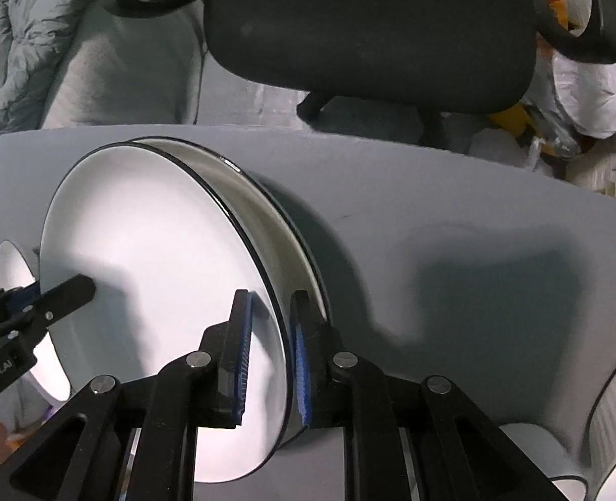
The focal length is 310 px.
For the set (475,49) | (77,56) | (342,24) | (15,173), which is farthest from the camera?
(77,56)

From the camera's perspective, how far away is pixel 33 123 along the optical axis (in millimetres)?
501

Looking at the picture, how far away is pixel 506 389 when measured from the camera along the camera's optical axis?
0.126 metres

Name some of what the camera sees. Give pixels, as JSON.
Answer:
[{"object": "smaller white dish", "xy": [547, 460]}]

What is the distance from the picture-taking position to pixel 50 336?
14.1cm

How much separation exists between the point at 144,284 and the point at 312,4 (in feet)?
1.226

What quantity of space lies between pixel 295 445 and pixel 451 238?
6.04 inches

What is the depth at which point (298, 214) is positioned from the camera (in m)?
0.138

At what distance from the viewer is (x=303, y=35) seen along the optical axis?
1.042 feet

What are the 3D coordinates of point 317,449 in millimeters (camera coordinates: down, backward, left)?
(126, -168, -10)

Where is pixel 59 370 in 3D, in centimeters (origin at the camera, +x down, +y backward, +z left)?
(13.7, -23.3, 25.5)

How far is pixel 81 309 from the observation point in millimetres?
155

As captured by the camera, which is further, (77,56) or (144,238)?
(77,56)

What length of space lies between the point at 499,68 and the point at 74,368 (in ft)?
1.581

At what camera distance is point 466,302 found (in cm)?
12.5

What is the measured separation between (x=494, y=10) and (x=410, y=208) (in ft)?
1.127

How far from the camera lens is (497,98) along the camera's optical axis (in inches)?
11.38

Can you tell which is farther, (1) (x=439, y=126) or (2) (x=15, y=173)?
(1) (x=439, y=126)
